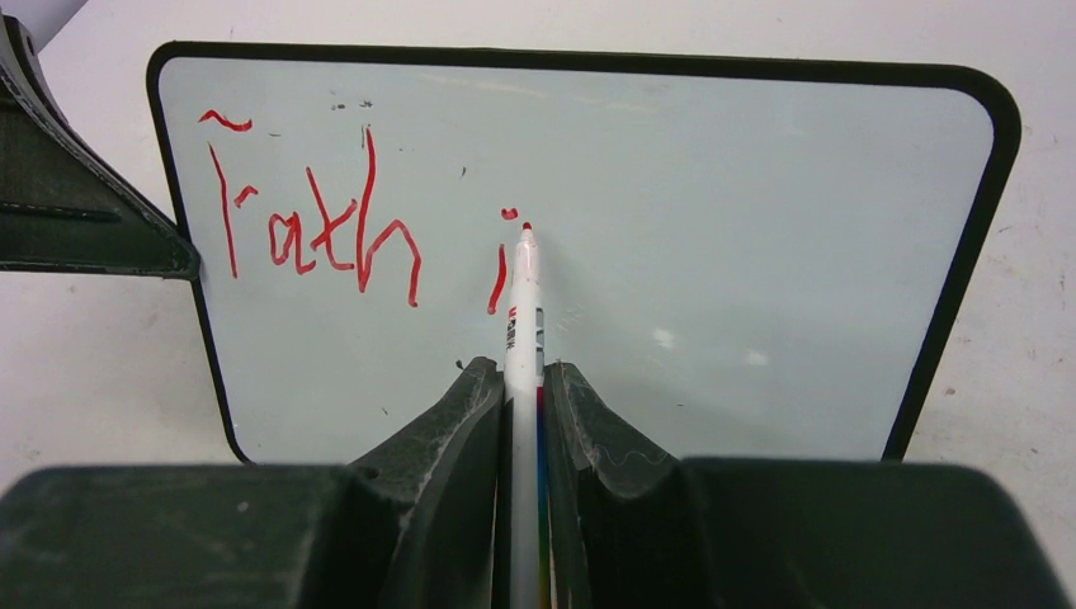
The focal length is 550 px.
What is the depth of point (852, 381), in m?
0.18
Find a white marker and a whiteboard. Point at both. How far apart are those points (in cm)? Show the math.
White marker: at (524, 358), depth ≈ 13.6 cm
Whiteboard: at (756, 197), depth ≈ 17.0 cm
Gap across the image ≈ 8.5 cm
Depth gap = 17.0 - 13.6 = 3.4 cm
Distance = sqrt(gap across the image^2 + depth gap^2) = sqrt(8.5^2 + 3.4^2) = 9.2 cm
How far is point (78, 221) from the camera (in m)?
0.22
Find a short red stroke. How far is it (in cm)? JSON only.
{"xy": [240, 127], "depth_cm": 21.9}
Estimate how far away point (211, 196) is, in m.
0.24
